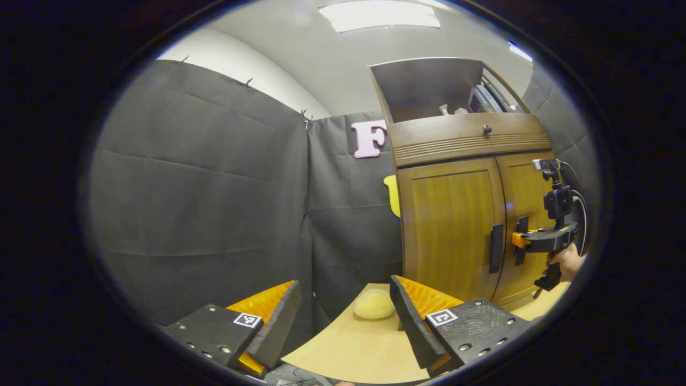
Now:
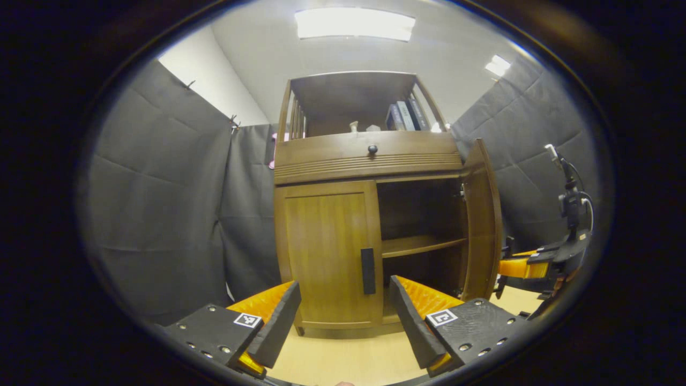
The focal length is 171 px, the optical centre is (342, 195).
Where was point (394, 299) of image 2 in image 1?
moved
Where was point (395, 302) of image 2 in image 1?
on the gripper
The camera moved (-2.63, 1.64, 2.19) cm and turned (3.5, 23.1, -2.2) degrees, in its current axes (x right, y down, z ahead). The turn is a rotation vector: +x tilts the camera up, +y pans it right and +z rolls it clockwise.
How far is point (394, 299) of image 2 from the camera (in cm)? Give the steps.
Match in image 1: it moved, so can't triangulate
Depth ≈ 11.0 cm
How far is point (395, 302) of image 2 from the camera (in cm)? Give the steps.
Match in image 1: it moves with the camera, so can't triangulate
Depth ≈ 10.4 cm
